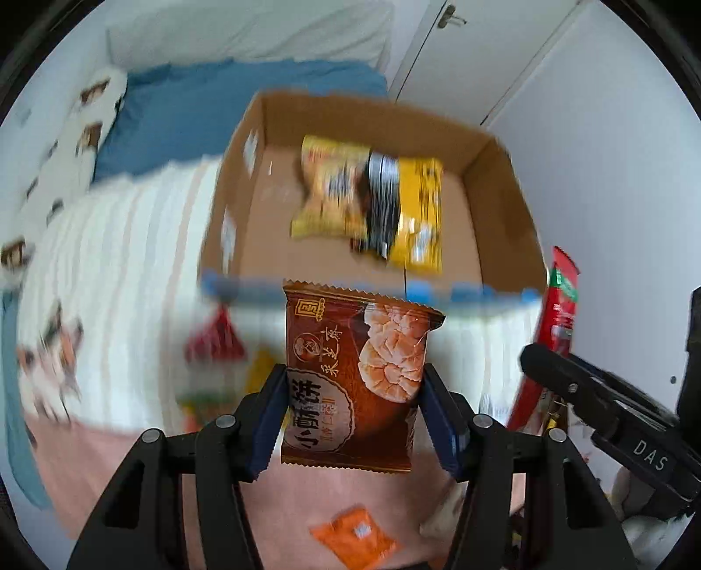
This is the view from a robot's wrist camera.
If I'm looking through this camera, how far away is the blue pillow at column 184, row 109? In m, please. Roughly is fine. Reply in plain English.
The blue pillow at column 184, row 109 has a depth from the camera of 0.70 metres.
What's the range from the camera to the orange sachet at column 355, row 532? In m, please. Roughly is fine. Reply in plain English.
Relative to the camera, the orange sachet at column 355, row 532 sits at a depth of 0.24 metres.
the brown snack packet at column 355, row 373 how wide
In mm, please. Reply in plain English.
Width-wise, the brown snack packet at column 355, row 373 comes in at 51 millimetres.
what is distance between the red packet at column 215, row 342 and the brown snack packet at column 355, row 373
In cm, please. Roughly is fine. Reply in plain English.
A string stretched from the red packet at column 215, row 342 to the brown snack packet at column 355, row 373 would measure 22 centimetres.
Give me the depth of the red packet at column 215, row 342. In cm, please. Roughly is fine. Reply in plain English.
From the lens, the red packet at column 215, row 342 is about 26 centimetres away.
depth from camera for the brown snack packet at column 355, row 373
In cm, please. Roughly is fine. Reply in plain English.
The brown snack packet at column 355, row 373 is at a depth of 10 centimetres.
